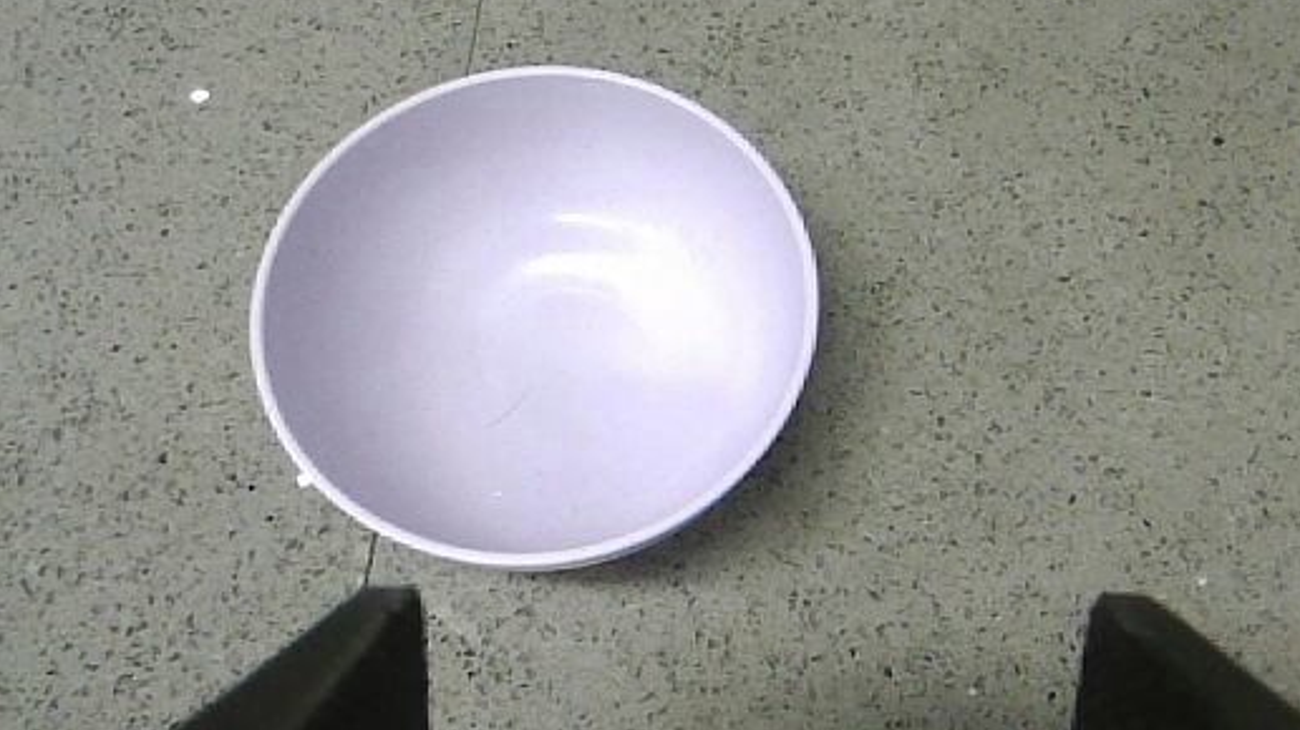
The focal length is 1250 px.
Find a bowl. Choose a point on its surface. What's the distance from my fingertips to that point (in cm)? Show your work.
Where the fingertips would meet: at (761, 682), depth ≈ 12.0 cm
Bowl: at (537, 310), depth ≈ 34.8 cm
Forward = object depth - fingertip depth = 34.8 - 12.0 = 22.8 cm
Right of the fingertips ≈ -6.2 cm
Down from the fingertips ≈ -4.7 cm
Total distance = sqrt(forward^2 + right^2 + down^2) = sqrt(22.8^2 + (-6.2)^2 + (-4.7)^2) = 24.1 cm
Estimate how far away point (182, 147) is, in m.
0.385
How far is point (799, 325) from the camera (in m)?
0.297
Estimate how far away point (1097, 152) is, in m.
0.390
